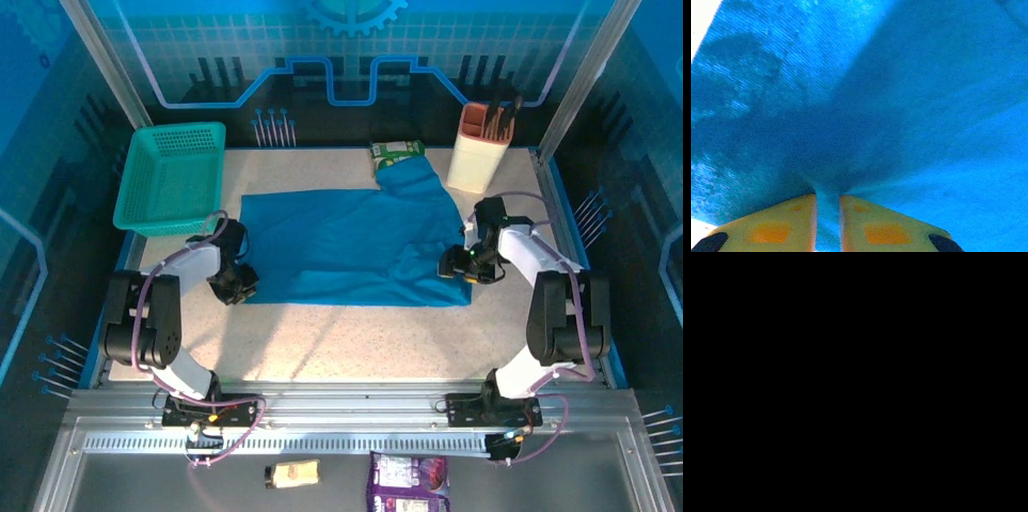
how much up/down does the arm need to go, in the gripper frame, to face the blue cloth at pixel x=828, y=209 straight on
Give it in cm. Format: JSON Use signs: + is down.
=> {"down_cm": 0.3}
